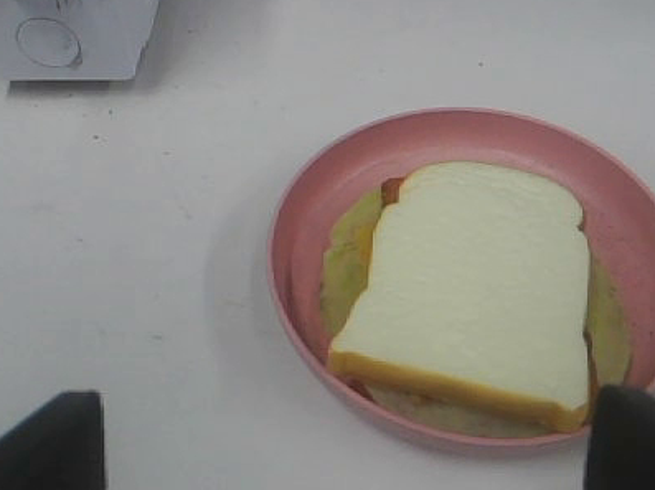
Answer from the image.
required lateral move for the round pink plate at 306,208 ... Left.
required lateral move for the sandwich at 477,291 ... Right.
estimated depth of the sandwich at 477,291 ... 14.7in.
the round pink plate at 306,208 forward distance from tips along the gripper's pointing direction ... 12.9in.
